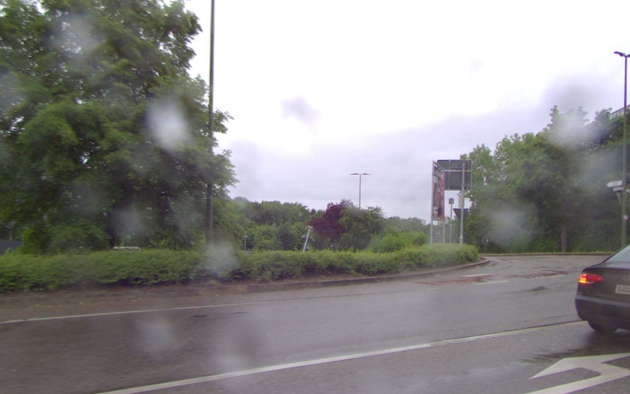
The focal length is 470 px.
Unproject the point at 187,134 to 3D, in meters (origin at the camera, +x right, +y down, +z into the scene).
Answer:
(-2.83, -1.32, 10.29)

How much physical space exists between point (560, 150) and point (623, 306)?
3746 centimetres

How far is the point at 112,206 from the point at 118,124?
6.73 feet

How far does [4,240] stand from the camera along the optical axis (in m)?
68.1

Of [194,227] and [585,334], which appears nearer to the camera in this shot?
[585,334]

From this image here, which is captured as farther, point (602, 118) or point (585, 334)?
point (602, 118)

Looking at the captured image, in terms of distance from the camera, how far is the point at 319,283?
11088 millimetres

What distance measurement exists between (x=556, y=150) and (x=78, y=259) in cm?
4128

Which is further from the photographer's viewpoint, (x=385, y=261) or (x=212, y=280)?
(x=385, y=261)

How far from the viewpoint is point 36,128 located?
9167mm

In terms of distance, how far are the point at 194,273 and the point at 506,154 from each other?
5297cm

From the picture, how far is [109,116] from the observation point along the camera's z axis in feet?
32.9

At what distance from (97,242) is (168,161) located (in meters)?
2.27

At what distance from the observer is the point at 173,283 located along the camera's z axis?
9247 mm

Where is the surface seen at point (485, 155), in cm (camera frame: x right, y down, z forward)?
(1978, -458, 5798)

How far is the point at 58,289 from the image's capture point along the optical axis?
311 inches

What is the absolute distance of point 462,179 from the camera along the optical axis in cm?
2377

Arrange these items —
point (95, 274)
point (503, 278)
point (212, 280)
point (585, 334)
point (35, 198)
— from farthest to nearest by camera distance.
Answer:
point (503, 278) → point (35, 198) → point (212, 280) → point (95, 274) → point (585, 334)

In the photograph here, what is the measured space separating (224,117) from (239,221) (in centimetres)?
334

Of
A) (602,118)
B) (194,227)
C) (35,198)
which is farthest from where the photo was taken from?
(602,118)

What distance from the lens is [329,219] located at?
155 feet

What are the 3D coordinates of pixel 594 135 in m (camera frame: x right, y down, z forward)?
(21.58, -4.50, 39.42)

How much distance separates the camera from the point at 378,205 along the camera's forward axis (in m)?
44.1
